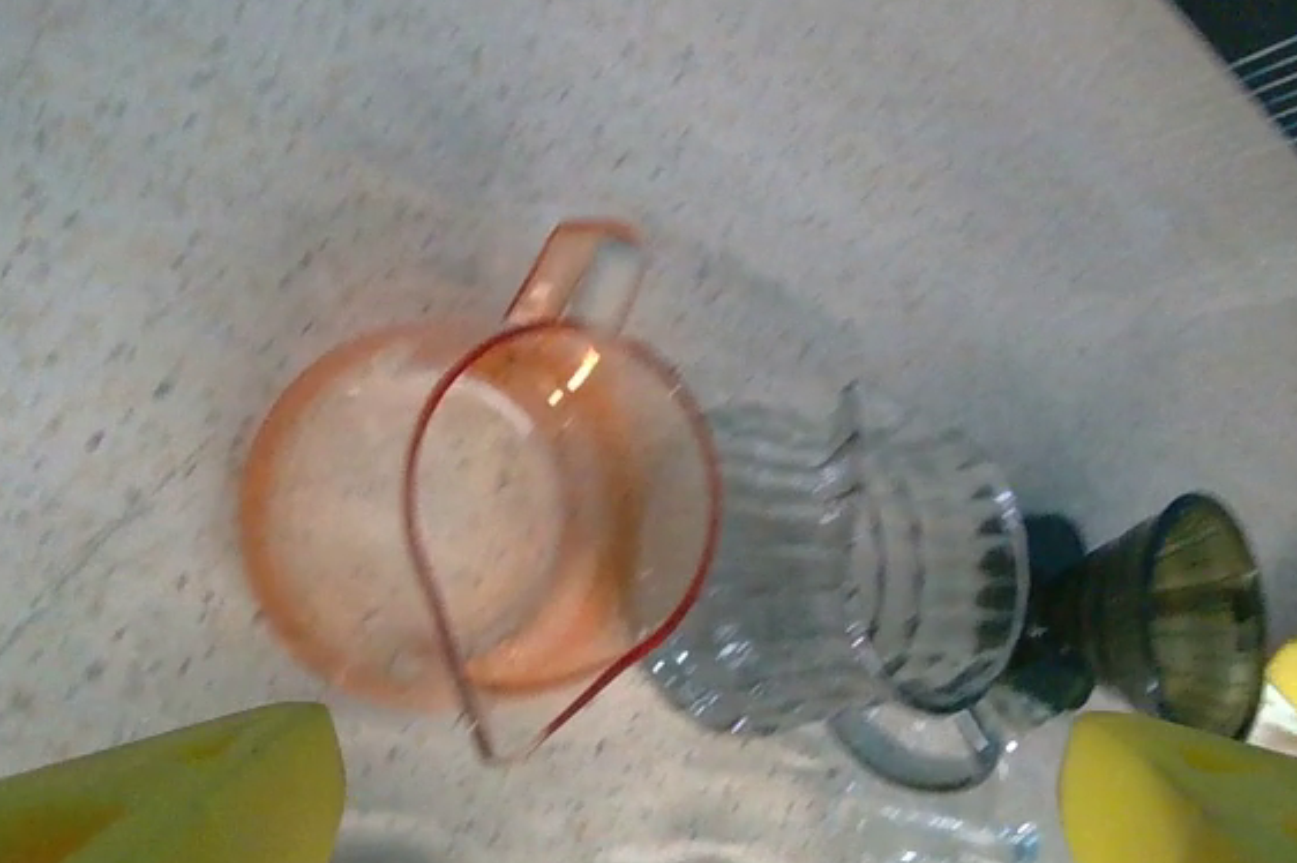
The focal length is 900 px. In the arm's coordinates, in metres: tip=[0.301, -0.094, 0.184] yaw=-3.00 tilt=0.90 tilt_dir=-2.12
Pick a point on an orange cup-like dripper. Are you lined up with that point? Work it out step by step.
Orange cup-like dripper: pixel (478, 518)
Where the gripper would land if it went straight down: (275, 651)
Error right in the picture ~ 0.054 m
Error up in the picture ~ 0.037 m
Picture right, in the arm's axes = (cos(yaw), sin(yaw)) = (cos(-3.00), sin(-3.00)) = (-0.990, -0.141)
Picture up, in the arm's axes = (-sin(yaw), cos(yaw)) = (0.141, -0.990)
Move = error right * picture right + error up * picture up = 0.054 * (-0.990, -0.141) + 0.037 * (0.141, -0.990) = (-0.048, -0.044) m
Goal = tip + move = (0.301, -0.094) + (-0.048, -0.044) = (0.253, -0.138) m
Length of the move = sqrt((-0.048)**2 + (-0.044)**2) = 0.065 m
Lined up (within 0.02 m)? 0.065 >= 0.02, so no
